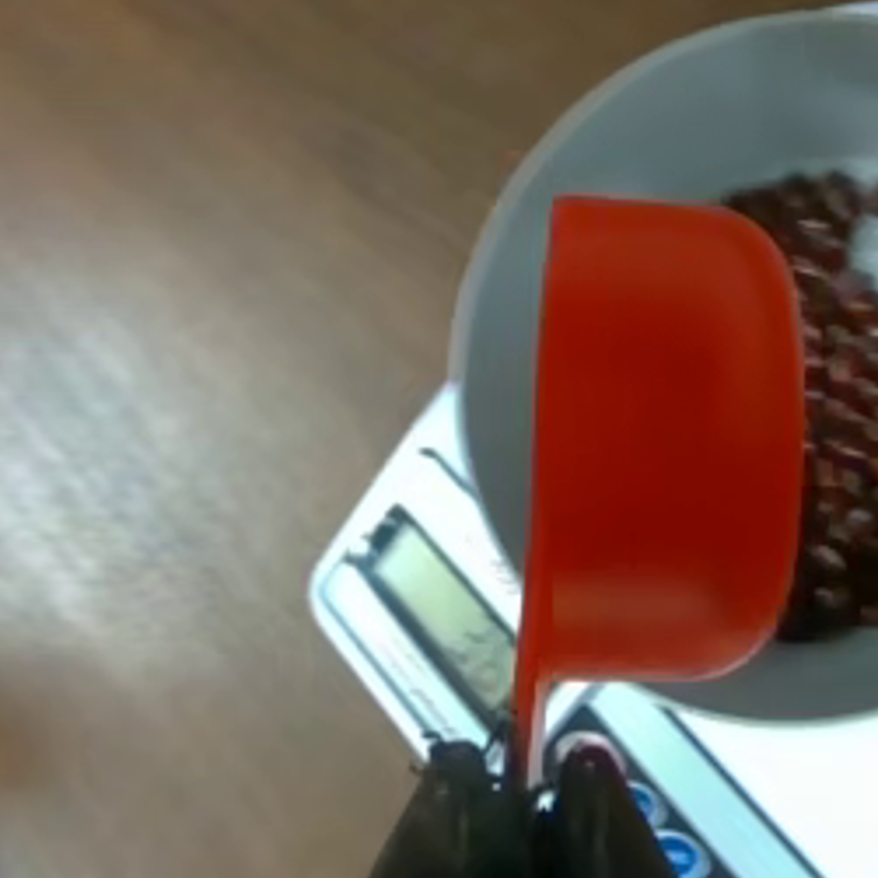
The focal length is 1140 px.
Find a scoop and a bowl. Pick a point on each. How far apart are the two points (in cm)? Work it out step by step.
Scoop: at (666, 473), depth: about 9.8 cm
Bowl: at (806, 92), depth: about 21.3 cm
Difference in the image plane: about 7.4 cm
Depth difference = 21.3 - 9.8 = 11.5 cm
Distance = sqrt(difference in the image plane^2 + depth difference^2) = sqrt(7.4^2 + 11.5^2) = 13.7 cm
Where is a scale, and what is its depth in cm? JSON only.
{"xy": [799, 809], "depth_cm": 23.9}
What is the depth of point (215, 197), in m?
0.367
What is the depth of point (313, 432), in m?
0.337
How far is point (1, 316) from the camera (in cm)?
40.6
